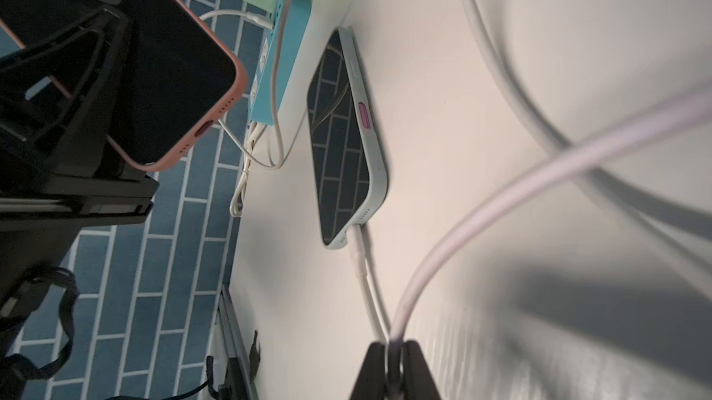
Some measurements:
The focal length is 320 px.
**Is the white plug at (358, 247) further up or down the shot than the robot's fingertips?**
Up

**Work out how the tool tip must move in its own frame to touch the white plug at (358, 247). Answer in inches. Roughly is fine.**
1 inch left, 1 inch down and 3 inches forward

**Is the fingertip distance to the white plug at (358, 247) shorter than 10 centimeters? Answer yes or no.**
Yes

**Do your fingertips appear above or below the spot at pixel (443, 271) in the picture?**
Below

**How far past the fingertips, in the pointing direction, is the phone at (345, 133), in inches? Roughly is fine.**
5 inches

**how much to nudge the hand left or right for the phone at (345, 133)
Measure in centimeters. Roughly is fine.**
3 centimeters left

